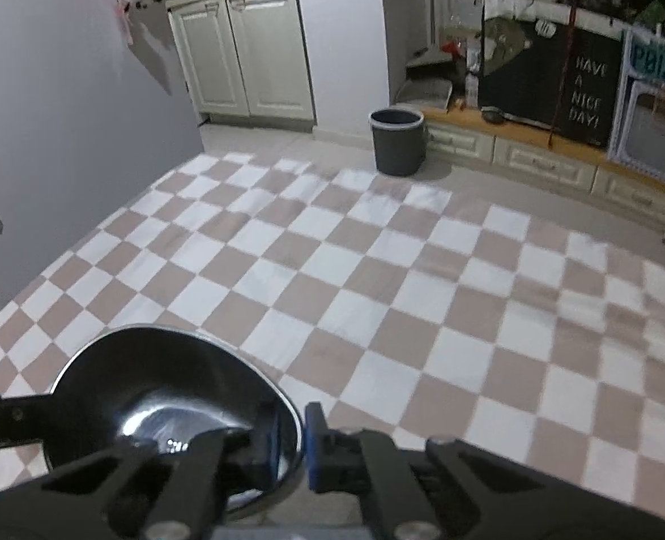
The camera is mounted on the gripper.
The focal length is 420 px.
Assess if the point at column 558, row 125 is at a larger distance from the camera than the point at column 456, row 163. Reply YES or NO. NO.
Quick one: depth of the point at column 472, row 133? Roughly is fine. 180cm.
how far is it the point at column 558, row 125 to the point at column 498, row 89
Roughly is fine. 31cm.
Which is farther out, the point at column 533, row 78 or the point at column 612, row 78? The point at column 533, row 78.
